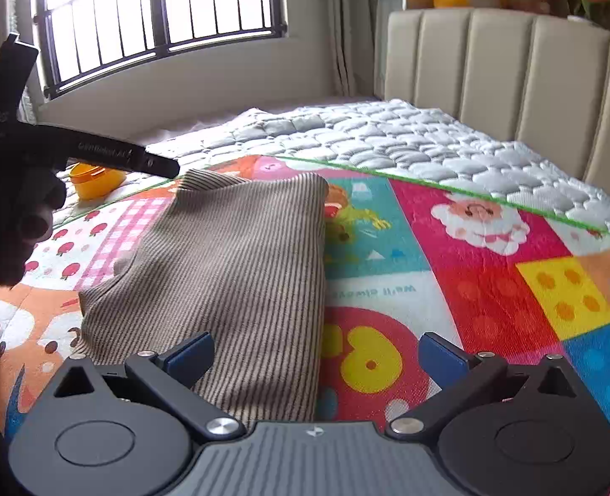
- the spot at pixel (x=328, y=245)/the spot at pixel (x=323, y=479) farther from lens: spot at pixel (x=328, y=245)
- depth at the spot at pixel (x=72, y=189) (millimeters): 555
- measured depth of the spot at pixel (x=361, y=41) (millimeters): 1424
